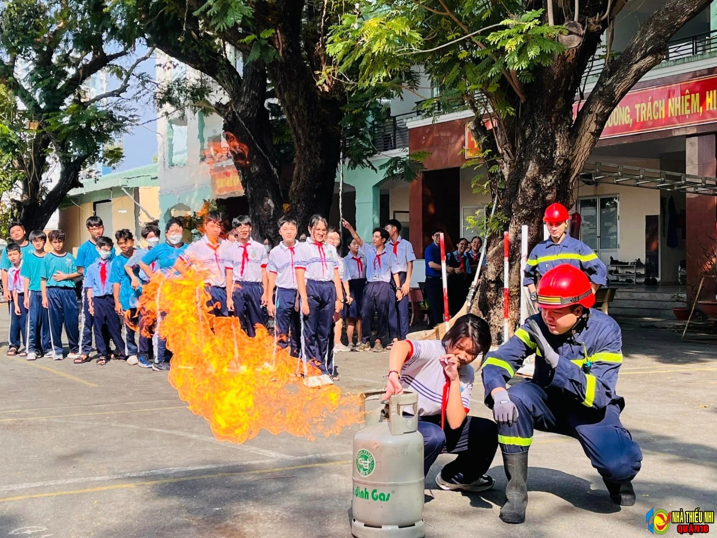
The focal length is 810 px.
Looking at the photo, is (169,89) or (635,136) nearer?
(635,136)

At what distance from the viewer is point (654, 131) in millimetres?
17797

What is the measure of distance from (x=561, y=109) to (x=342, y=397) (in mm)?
5745

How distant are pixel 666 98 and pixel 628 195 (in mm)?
6064

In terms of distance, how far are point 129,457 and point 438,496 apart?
253 centimetres

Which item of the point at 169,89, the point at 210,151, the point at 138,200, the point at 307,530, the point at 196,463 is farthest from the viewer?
the point at 138,200

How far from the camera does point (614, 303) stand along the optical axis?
20.1m

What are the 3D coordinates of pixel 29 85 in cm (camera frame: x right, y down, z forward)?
(-970, -541, 2388)

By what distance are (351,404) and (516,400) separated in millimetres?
3977

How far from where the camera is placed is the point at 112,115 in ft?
74.3

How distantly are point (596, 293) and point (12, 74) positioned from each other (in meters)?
19.6

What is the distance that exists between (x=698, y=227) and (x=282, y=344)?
10.9m

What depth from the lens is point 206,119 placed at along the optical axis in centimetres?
3219

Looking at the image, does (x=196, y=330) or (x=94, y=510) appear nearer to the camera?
(x=94, y=510)

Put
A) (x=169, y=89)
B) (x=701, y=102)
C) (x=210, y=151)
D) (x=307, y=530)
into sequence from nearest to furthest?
(x=307, y=530) → (x=701, y=102) → (x=169, y=89) → (x=210, y=151)

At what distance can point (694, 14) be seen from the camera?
11.1m

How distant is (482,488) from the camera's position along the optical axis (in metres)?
5.42

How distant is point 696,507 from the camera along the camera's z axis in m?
5.05

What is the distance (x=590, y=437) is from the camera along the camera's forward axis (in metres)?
4.86

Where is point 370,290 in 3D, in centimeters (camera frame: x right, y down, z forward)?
(19, 36, 1330)

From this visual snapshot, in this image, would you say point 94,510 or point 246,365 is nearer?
point 94,510

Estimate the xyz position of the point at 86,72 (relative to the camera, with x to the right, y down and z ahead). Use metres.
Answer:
(-8.11, -5.84, 24.08)

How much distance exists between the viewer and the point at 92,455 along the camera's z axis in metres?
6.46
